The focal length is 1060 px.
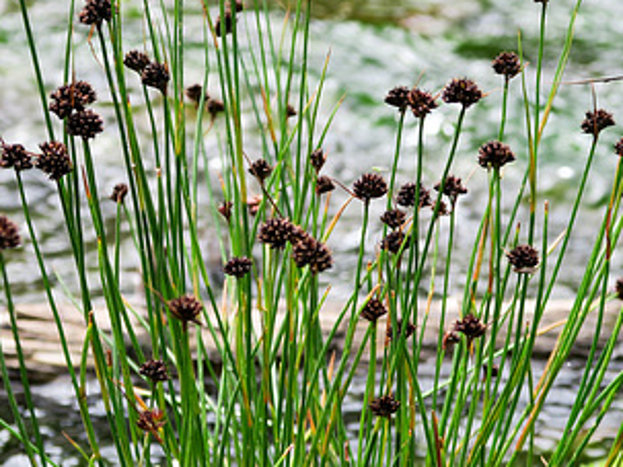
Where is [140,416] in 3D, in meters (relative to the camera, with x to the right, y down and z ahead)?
(-0.28, 0.31, 1.78)

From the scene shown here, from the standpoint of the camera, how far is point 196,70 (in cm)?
646

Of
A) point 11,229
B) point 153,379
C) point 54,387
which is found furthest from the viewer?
point 54,387

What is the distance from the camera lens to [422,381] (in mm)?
3627

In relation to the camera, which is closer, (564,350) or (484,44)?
(564,350)

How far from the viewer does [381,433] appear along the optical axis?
74.5 inches

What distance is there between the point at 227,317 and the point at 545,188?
10.9 feet

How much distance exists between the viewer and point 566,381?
373 cm

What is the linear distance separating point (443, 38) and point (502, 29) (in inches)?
18.2

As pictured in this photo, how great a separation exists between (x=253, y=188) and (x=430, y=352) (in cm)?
119

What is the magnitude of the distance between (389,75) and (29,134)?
7.17 ft

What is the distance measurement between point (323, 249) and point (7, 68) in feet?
16.7

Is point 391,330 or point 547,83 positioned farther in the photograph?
point 547,83

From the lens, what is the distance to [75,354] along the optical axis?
338 cm

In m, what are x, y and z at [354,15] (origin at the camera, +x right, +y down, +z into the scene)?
(0.29, -1.48, 7.23)

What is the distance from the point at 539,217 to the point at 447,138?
0.87 m

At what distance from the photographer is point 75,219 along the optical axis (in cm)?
164

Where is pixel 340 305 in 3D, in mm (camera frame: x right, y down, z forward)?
(99, 247, 3649)

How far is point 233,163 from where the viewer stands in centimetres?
215

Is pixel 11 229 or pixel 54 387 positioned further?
pixel 54 387

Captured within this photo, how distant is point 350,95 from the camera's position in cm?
615

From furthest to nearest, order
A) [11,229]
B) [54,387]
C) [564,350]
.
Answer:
[54,387] → [564,350] → [11,229]

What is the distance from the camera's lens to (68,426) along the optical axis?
338cm
